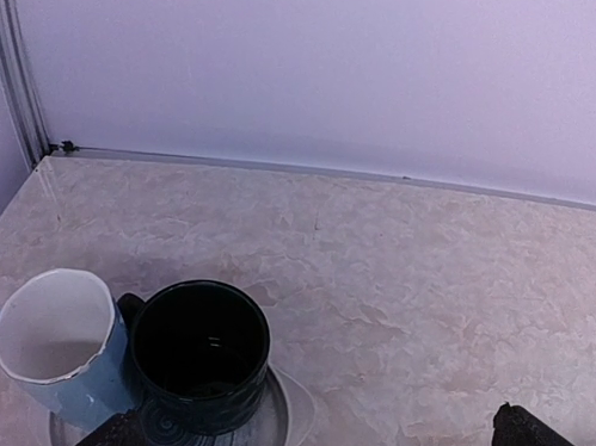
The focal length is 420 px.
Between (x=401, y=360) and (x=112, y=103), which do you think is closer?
(x=401, y=360)

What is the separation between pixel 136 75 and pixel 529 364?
0.555 m

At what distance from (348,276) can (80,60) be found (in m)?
0.430

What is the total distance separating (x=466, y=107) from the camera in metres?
0.492

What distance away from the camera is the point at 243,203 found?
48.3 centimetres

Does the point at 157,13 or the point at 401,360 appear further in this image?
the point at 157,13

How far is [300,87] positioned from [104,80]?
258mm

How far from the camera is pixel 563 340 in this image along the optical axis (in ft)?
1.217

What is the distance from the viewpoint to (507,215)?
50.8 centimetres

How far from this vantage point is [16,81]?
466 millimetres

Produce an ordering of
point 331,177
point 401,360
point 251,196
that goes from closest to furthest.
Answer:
point 401,360
point 251,196
point 331,177

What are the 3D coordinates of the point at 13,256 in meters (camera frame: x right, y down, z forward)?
(-0.316, 0.036, 0.395)

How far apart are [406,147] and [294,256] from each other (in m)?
0.229

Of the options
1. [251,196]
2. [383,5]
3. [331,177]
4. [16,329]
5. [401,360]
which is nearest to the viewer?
[16,329]

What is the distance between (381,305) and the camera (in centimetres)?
39.4

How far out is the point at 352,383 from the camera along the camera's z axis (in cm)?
33.3

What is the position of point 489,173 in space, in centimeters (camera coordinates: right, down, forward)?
(27.1, -7.1, 55.6)

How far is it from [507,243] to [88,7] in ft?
1.917

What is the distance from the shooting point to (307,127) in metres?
0.532

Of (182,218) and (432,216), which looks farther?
(432,216)

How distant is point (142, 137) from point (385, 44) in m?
0.345

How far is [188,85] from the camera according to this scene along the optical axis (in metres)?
0.498

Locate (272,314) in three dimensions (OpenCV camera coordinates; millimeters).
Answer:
(-23, 83, 378)
